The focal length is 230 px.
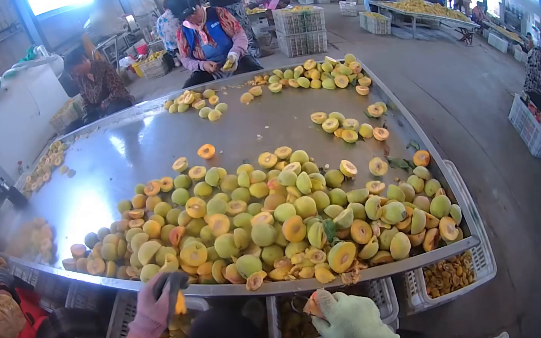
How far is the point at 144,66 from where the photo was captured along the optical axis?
2723 mm

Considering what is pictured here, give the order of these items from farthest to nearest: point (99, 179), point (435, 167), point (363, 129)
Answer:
1. point (99, 179)
2. point (363, 129)
3. point (435, 167)

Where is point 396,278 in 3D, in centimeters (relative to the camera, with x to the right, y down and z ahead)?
(49.4, 39.9, 72.1)

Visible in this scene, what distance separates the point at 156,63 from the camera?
2763 millimetres

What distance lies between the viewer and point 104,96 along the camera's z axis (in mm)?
1379

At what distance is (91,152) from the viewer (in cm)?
108.3

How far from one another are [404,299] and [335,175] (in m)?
0.52

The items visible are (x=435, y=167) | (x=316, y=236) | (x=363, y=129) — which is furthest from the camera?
(x=363, y=129)

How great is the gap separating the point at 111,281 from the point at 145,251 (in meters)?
0.15

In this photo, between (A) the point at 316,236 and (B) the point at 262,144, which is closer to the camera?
(A) the point at 316,236

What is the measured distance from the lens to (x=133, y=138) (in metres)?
1.22

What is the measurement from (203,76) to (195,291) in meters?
1.25

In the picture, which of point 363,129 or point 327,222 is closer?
point 327,222

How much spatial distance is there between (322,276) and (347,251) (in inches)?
2.69

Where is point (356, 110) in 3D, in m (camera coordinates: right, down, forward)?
(0.350, -0.235, 0.878)

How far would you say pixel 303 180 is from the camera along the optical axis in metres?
0.58

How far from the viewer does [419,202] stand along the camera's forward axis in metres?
0.52

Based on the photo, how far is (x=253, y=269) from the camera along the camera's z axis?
1.447 feet

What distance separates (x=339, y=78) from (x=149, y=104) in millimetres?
1037

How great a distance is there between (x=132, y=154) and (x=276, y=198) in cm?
109.4

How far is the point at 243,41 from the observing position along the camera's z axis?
1295mm

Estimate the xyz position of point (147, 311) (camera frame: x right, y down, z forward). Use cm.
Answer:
(-18.6, 22.5, 27.8)
